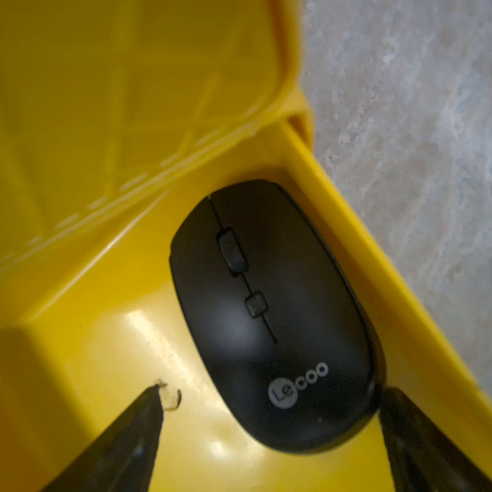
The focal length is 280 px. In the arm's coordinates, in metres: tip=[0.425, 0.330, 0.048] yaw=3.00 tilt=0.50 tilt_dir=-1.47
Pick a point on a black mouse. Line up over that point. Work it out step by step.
Black mouse: at (282, 330)
Spot straight below the gripper: (283, 403)
Gap right in the image ≈ 0.000 m
Gap up in the image ≈ 0.023 m
Image right, in the arm's axes = (cos(yaw), sin(yaw)) = (cos(3.00), sin(3.00)) = (-0.990, 0.141)
Image up, in the arm's axes = (-sin(yaw), cos(yaw)) = (-0.141, -0.990)
Move = gap right × image right + gap up × image up = 0.000 × (-0.990, 0.141) + 0.023 × (-0.141, -0.990) = (-0.003, -0.023) m
Target = tip + move = (0.425, 0.330) + (-0.003, -0.023) = (0.422, 0.307) m
Length of the move = √((-0.003)² + (-0.023)²) = 0.023 m
Lined up already (within 0.02 m)? 0.023 ≥ 0.02, so no
